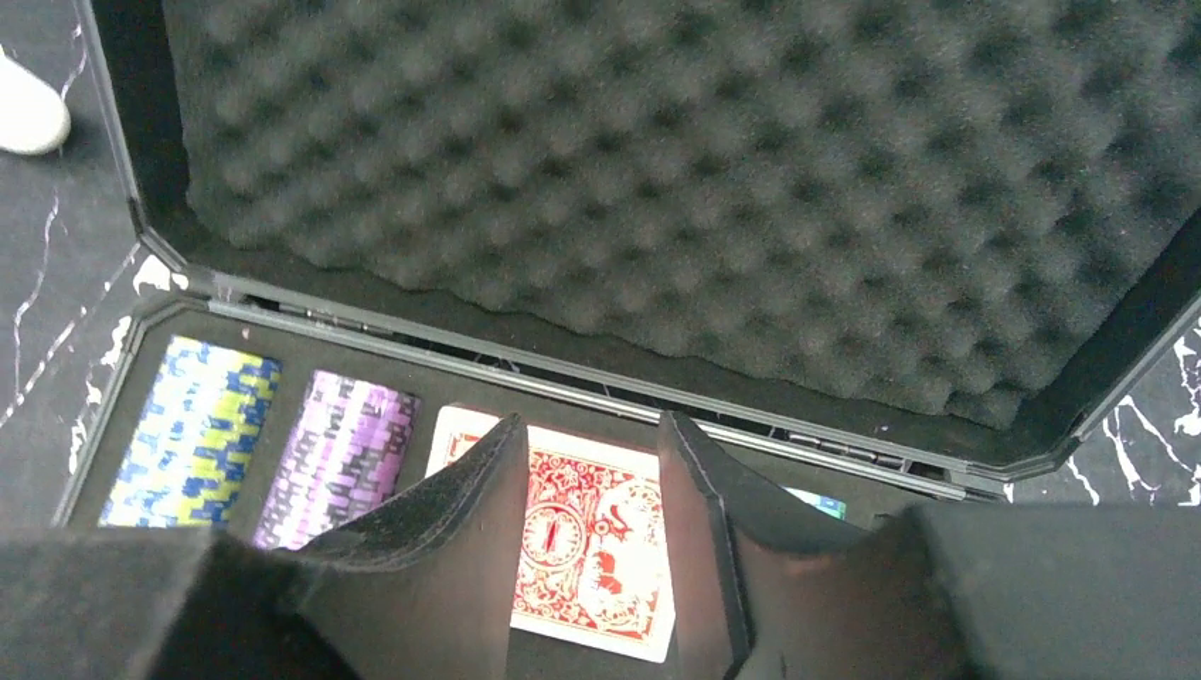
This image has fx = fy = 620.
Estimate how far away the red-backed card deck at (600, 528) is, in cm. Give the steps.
Real size ≈ 6.4 cm
Edges: (590, 645), (608, 446)
Size in pixels = √((608 - 590)² + (645 - 446)²) = 200 px
Depth = focal length · real size / size in pixels = 620 · 6.4 / 200 = 19.8 cm
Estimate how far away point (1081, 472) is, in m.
0.275
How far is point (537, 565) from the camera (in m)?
0.201
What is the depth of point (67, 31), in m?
0.293
